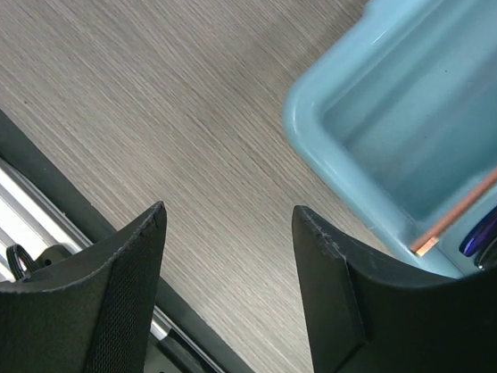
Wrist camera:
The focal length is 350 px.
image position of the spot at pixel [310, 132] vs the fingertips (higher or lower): higher
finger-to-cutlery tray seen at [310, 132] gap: 75 millimetres
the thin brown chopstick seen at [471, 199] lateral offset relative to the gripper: right: 159 millimetres
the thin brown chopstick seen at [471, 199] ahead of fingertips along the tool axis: 50 millimetres
